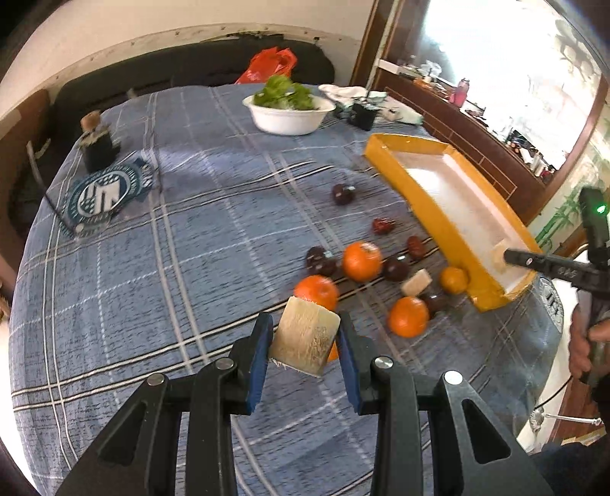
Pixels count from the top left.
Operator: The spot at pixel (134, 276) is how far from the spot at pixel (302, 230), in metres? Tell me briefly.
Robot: About 0.174 m apart.
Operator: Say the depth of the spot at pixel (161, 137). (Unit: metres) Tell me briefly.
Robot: 0.302 m from the camera.
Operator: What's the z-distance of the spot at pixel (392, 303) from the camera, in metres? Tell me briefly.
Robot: That's 0.211 m.
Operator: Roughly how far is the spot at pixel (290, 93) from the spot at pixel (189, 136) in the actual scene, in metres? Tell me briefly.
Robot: Around 0.185 m, point to point.
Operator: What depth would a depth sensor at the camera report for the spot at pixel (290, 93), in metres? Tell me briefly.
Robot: Roughly 0.331 m.
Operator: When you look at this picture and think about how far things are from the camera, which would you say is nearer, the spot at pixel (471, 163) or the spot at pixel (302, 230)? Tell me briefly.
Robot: the spot at pixel (302, 230)
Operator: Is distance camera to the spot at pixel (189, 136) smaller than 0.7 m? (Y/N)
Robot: Y
